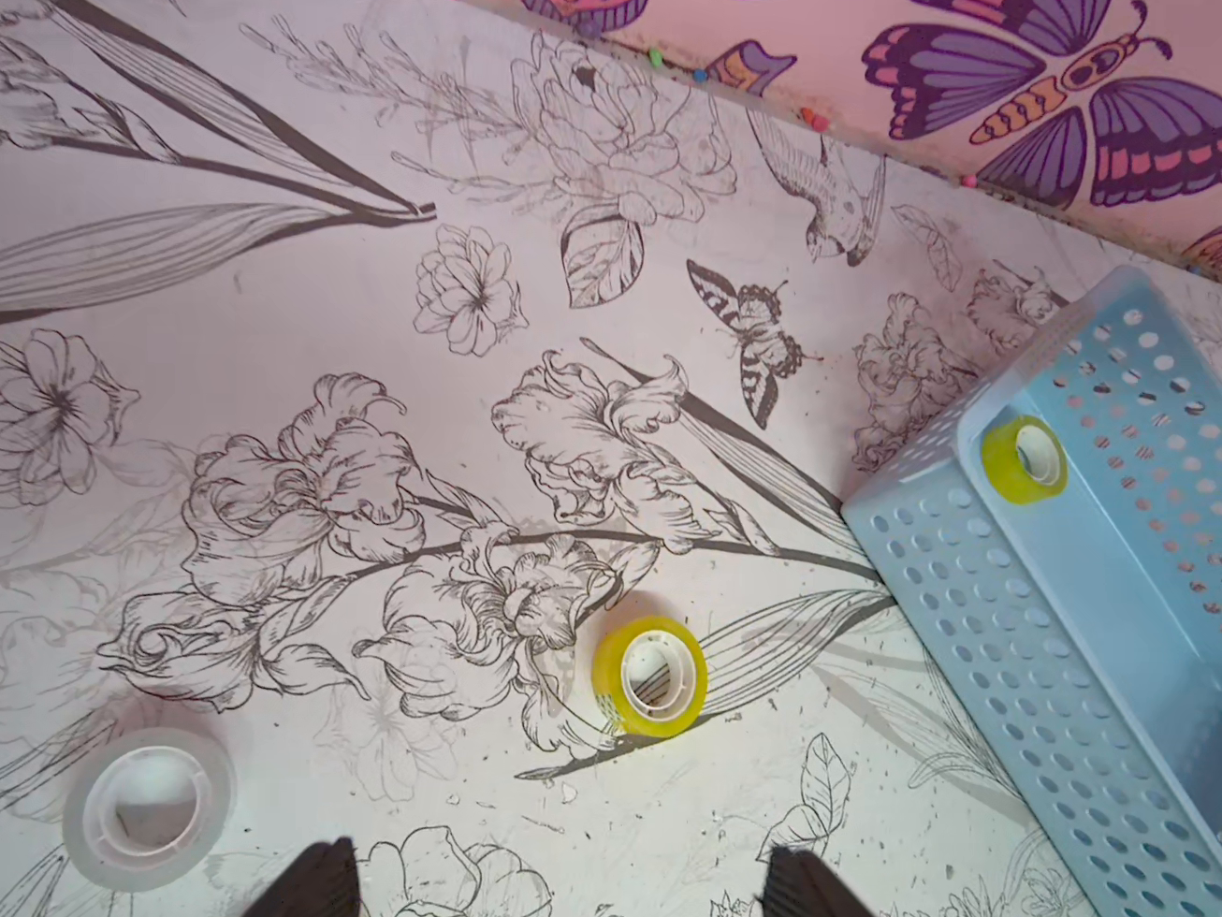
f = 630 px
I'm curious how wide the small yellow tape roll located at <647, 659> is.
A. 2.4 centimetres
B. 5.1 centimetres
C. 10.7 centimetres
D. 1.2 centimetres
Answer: B. 5.1 centimetres
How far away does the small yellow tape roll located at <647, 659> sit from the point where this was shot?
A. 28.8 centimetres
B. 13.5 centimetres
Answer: A. 28.8 centimetres
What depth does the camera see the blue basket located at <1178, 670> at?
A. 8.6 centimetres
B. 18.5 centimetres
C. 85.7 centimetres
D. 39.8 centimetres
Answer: D. 39.8 centimetres
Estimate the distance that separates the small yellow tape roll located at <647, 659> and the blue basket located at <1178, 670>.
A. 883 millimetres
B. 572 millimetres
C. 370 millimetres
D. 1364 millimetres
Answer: C. 370 millimetres
